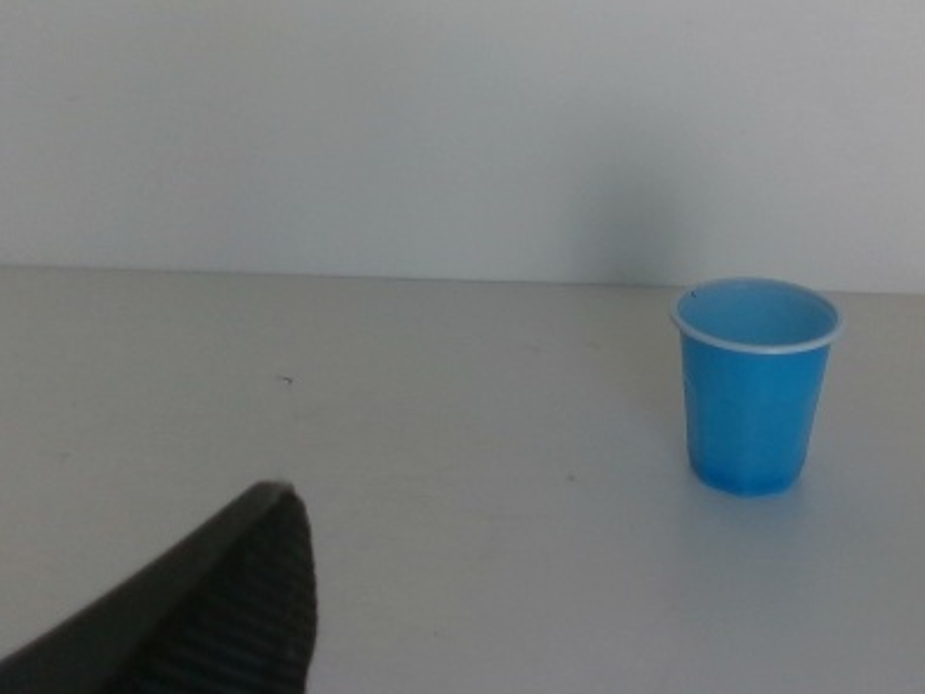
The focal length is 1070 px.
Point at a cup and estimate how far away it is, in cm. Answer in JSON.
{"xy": [753, 388], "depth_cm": 42.8}
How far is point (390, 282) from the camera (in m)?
0.663
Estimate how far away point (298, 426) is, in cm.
50.1
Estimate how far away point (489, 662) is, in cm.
36.0
